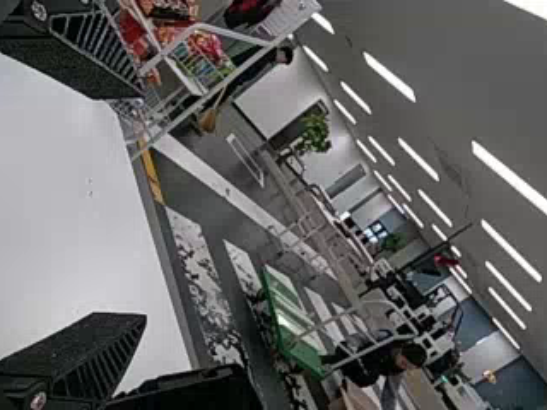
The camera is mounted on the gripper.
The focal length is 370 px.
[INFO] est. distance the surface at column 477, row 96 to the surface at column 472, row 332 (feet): 33.6
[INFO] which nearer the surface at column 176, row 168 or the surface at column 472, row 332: surface at column 176, row 168
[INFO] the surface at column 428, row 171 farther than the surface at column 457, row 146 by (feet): 7.2
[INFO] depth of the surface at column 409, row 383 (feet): 20.3
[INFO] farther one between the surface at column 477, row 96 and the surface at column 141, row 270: surface at column 477, row 96
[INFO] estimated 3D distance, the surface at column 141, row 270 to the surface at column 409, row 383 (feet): 22.0
